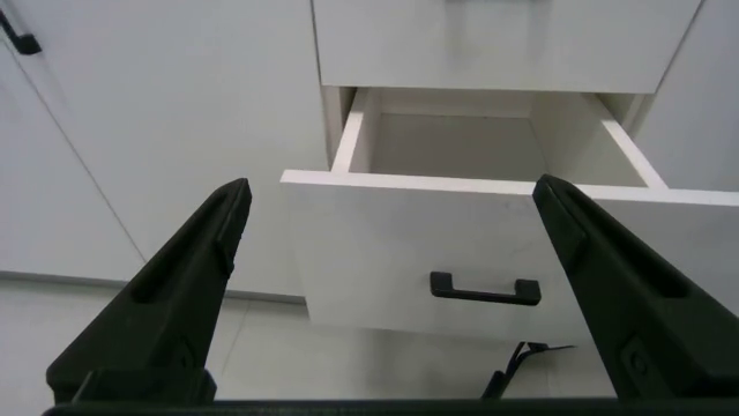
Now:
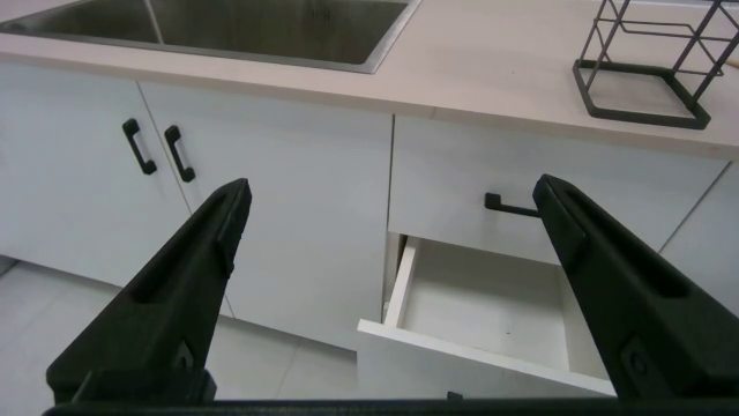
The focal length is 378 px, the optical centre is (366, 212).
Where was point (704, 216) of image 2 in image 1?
out of view
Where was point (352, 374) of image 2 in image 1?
[319, 330]
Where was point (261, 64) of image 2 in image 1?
out of view
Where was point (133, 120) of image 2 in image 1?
out of view
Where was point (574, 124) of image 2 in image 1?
out of view
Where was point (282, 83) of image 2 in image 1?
out of view
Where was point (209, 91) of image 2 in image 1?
out of view
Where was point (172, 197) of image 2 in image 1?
[21, 94]
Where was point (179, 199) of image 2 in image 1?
[32, 96]
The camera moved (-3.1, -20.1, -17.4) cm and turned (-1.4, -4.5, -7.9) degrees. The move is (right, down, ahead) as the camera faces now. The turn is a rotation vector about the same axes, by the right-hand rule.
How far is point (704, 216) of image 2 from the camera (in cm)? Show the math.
In image 1: out of view, so can't triangulate
Depth by eye ≈ 46.4 cm
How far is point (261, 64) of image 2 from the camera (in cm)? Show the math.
In image 1: out of view, so can't triangulate
Depth by eye ≈ 53.8 cm
